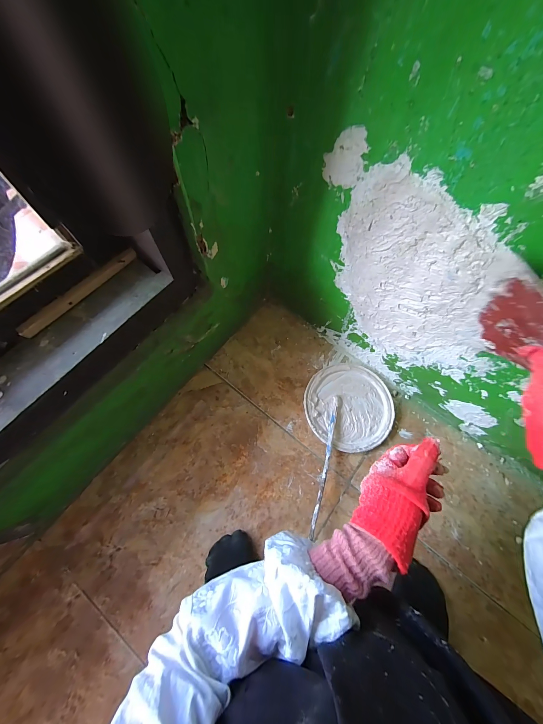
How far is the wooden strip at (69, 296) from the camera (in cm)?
34.9
